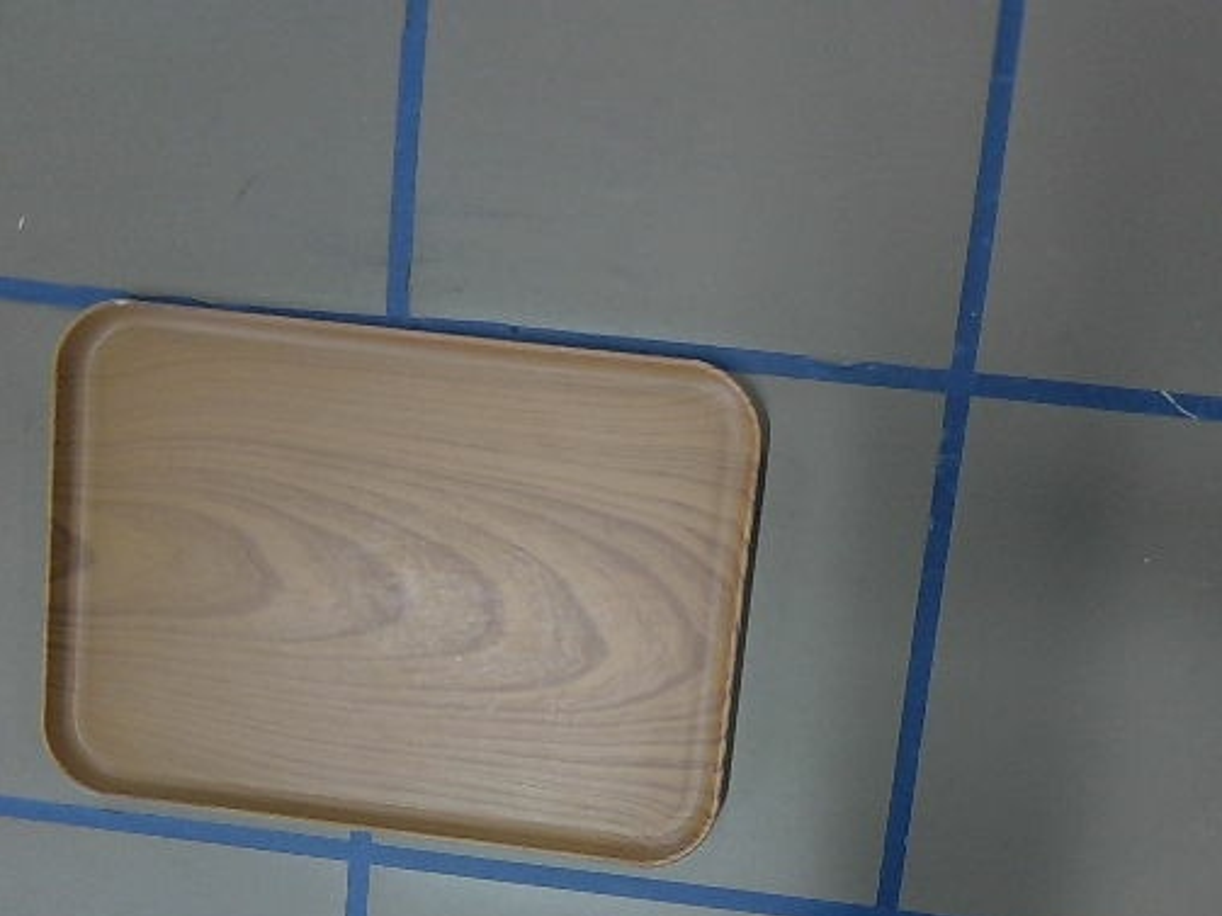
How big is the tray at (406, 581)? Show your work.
True size: about 31.3 cm
Edge pixels: (51, 545), (739, 620)
Size in the image = sqrt((739 - 51)^2 + (620 - 545)^2) = 692 px
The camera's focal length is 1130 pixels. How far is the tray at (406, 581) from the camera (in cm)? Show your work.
Distance = focal length * true size / size in the image = 1130 * 31.3 / 692 = 51.1 cm
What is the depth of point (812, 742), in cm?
50.5
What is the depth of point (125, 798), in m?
0.528
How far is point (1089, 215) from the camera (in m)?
0.467
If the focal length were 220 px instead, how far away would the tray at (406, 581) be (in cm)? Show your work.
Distance = focal length * true size / size in the image = 220 * 31.3 / 692 = 10.0 cm
